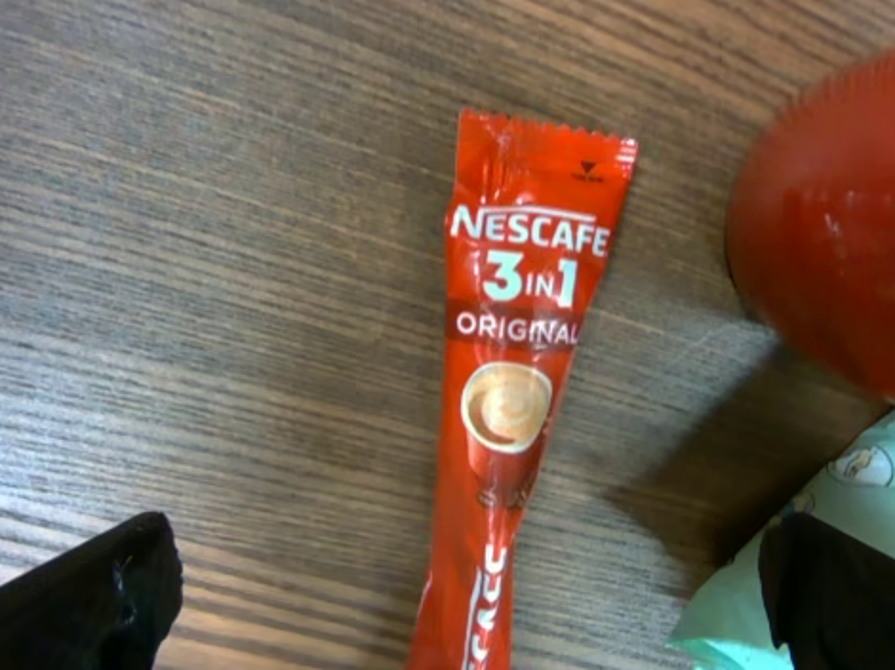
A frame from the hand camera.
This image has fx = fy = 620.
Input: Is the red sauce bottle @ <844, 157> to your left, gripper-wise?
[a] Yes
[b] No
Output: [b] No
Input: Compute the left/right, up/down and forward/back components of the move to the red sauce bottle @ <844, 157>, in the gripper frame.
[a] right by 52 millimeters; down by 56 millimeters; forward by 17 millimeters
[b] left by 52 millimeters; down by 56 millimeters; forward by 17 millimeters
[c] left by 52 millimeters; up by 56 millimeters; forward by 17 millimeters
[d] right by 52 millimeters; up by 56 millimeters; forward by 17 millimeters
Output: [d] right by 52 millimeters; up by 56 millimeters; forward by 17 millimeters
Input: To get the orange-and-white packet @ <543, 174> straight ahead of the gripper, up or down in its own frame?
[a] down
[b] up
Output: [b] up
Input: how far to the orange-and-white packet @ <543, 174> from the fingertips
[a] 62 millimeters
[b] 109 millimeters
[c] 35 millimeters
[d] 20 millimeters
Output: [a] 62 millimeters
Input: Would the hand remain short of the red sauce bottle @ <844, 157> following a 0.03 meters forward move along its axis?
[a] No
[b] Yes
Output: [a] No
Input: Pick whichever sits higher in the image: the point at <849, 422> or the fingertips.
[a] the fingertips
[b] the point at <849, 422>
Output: [b] the point at <849, 422>
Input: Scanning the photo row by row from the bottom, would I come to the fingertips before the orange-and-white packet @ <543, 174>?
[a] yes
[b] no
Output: [a] yes
